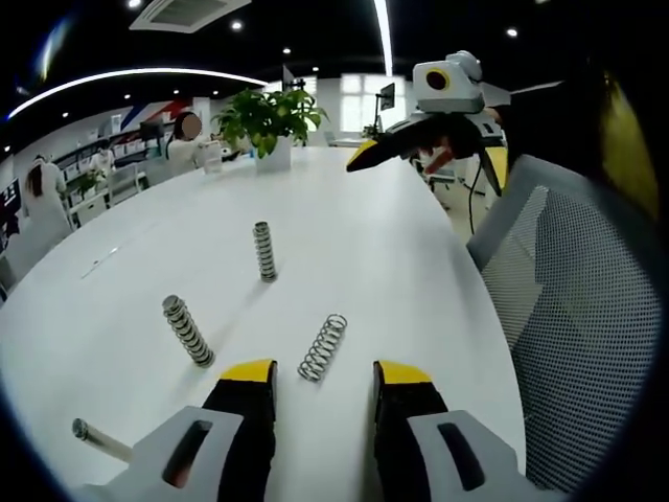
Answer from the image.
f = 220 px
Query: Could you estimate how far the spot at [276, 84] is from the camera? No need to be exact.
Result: approx. 15 feet
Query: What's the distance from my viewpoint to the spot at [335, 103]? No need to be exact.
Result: approx. 14 feet
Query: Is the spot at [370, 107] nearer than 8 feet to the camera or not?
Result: nope
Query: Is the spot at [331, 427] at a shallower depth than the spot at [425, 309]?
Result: yep
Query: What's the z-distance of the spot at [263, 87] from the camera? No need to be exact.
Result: approx. 15 feet
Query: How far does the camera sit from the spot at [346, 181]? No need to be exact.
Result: approx. 2 feet
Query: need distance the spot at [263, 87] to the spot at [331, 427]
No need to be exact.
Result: approx. 23 feet
